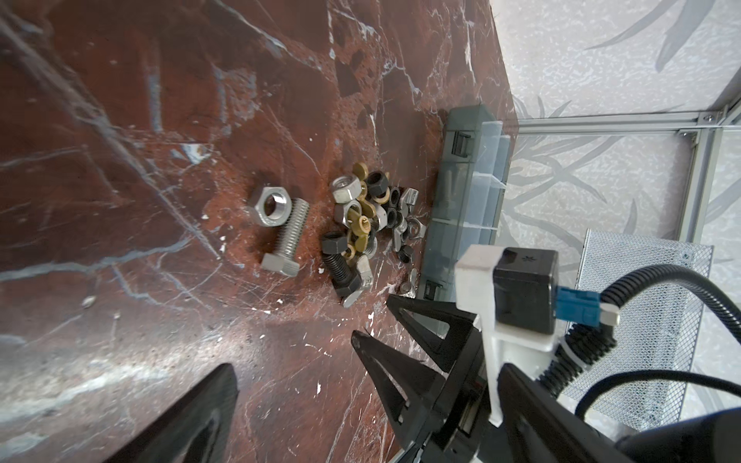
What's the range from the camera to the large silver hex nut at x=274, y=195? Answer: roughly 17cm
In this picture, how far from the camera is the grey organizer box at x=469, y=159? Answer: roughly 34cm
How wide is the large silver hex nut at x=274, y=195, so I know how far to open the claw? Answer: roughly 3cm
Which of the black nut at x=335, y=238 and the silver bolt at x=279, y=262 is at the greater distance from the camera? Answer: the black nut
